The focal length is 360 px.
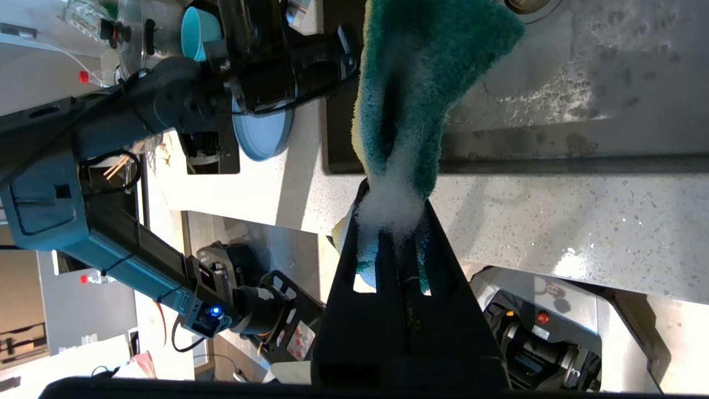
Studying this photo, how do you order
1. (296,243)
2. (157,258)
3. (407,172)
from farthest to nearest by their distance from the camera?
1. (296,243)
2. (157,258)
3. (407,172)

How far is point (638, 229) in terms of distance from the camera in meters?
0.305

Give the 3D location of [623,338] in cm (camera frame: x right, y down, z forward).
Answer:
(62.4, 32.9, 83.1)

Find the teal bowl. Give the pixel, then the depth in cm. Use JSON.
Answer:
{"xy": [197, 33], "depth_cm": 73.6}

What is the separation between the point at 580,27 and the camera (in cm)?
48.6

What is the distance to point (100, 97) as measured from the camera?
362 mm

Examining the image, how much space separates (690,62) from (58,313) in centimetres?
190.3

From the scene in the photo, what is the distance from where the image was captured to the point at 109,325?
1505 millimetres

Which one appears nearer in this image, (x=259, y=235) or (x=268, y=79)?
(x=268, y=79)

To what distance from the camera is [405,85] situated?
0.097 metres

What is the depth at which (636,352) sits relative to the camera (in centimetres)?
81.9

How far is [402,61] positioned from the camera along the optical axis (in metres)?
0.098

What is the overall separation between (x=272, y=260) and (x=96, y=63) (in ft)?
4.715

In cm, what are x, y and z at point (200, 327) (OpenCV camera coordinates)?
(-25.4, 20.7, 57.4)

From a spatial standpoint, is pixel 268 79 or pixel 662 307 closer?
pixel 268 79

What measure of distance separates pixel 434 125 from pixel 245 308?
2.054 feet

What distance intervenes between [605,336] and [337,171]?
780mm

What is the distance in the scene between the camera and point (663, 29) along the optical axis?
1.397 ft
